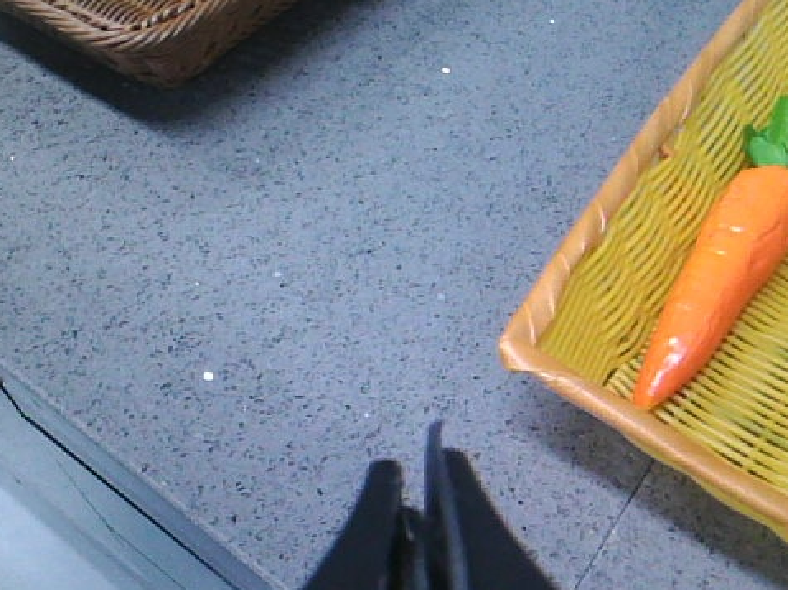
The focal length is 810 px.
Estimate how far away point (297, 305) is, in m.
0.383
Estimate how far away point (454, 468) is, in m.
0.108
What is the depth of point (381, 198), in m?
0.424
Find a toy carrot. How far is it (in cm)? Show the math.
Location: (749, 229)
Endpoints: (708, 215), (781, 260)
Span in the image = sqrt((781 - 708)^2 + (260 - 215)^2) = 86 px
Physical span ≈ 3.7 cm
Distance = focal length * physical span / span in the image = 810 * 3.7 / 86 = 34.8 cm
